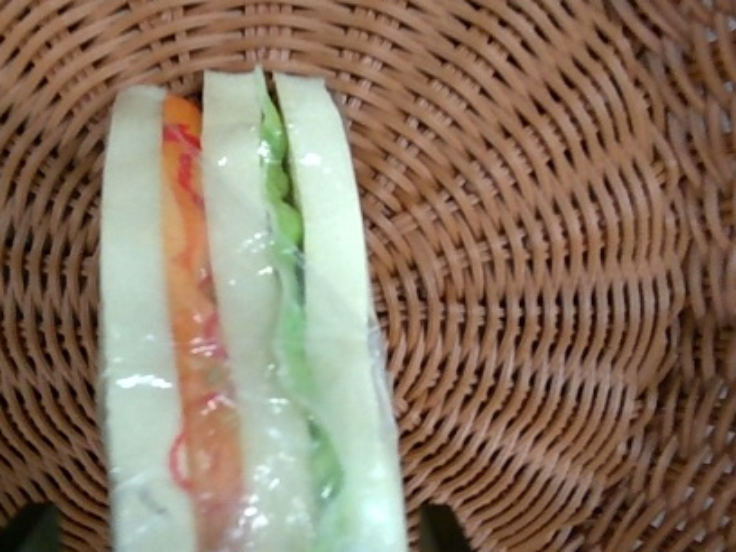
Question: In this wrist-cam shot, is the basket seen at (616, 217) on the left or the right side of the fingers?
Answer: Right

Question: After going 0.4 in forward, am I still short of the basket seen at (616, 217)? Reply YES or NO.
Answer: YES

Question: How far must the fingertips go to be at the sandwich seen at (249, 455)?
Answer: 5.4 cm

